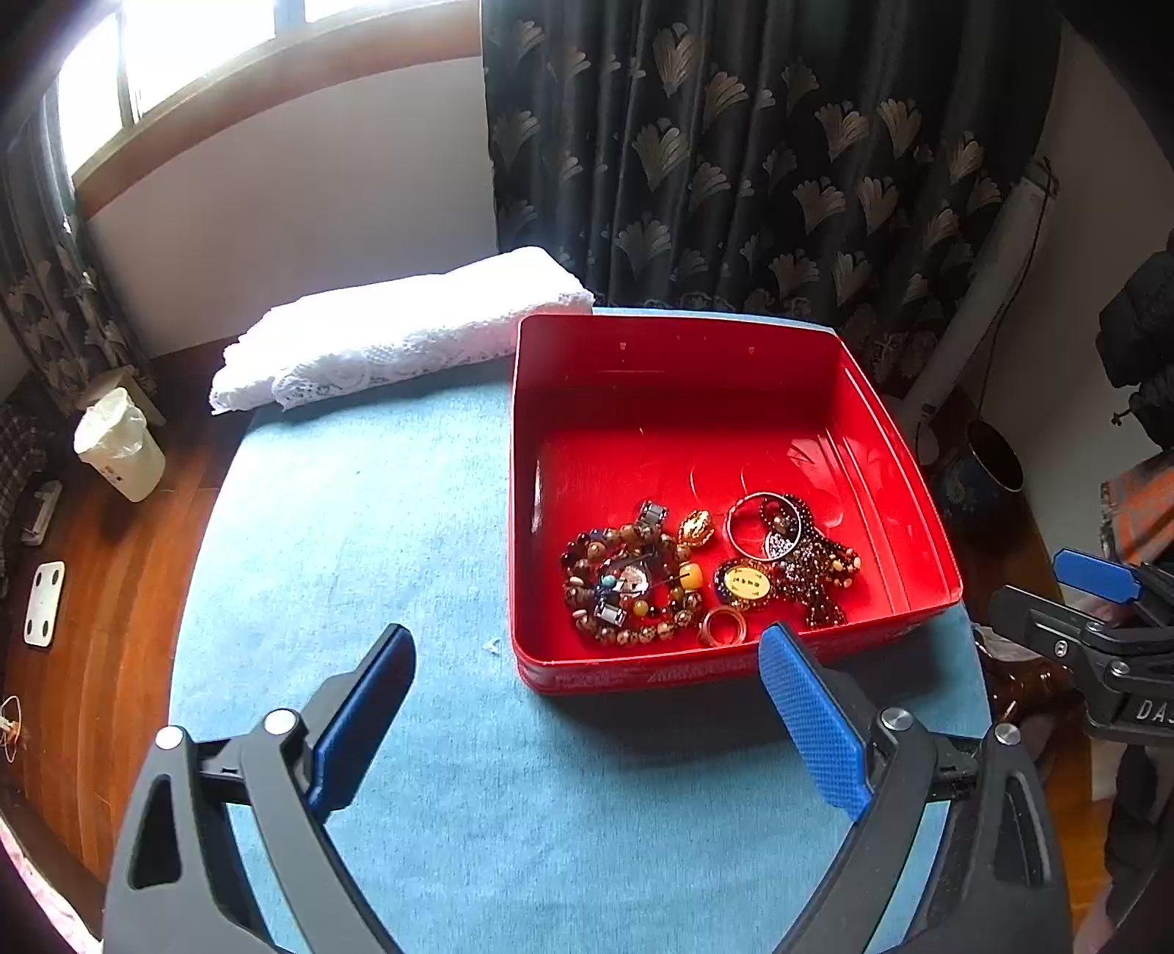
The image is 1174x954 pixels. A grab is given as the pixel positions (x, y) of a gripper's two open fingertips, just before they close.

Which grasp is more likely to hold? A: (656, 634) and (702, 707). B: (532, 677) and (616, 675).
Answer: A

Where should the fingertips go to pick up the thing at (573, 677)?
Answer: [[576, 648], [596, 707]]

